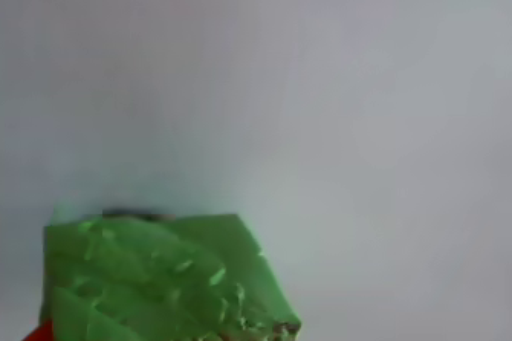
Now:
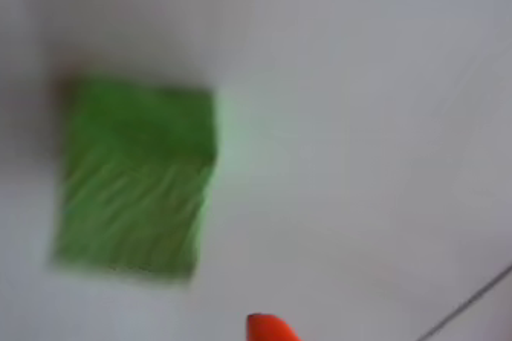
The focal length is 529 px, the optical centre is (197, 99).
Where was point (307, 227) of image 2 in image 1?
[346, 308]
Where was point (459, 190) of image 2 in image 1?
out of view
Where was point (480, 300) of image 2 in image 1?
out of view
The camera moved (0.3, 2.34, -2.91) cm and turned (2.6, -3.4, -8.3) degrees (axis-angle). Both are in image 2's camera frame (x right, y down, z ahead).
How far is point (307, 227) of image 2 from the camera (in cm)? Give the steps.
In image 1: (346, 308)
Lens distortion: small
Without the rotation = (346, 308) rotated by (-2.6, 3.4, 8.3) degrees = (349, 363)
Disparity in y = 363 - 227 = 136 px
Pixels from centre = 363 - 99 = 264 px
Depth = (focal length * move down - pixels from centre * move ahead) / disparity = (529 * 2.34 - 264 * (-2.91)) / 136 = (1237.86 - (-768.24)) / 136 = 2006.1 / 136 = 14.8 cm
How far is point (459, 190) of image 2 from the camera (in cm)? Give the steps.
In image 1: out of view, so can't triangulate
Depth: about 14.4 cm
